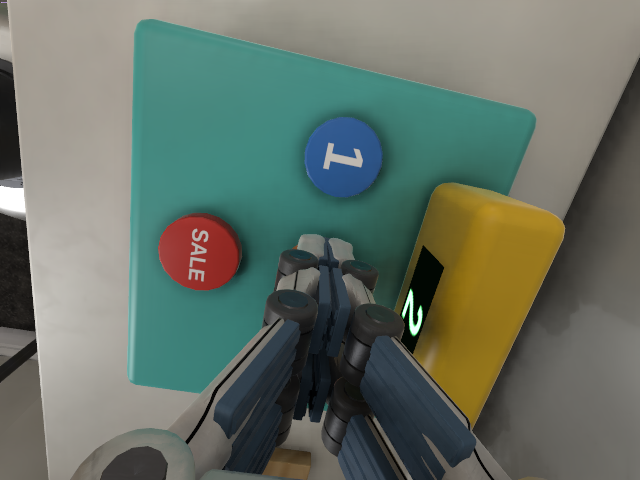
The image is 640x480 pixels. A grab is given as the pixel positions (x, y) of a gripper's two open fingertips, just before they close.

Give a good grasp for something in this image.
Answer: [[151, 209], [251, 285]]

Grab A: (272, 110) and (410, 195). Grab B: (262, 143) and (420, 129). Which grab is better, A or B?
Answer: B

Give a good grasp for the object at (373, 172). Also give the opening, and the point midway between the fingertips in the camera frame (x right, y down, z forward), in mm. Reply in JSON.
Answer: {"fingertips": [[301, 201], [386, 107]], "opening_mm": 58, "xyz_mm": [10, -39, 154]}

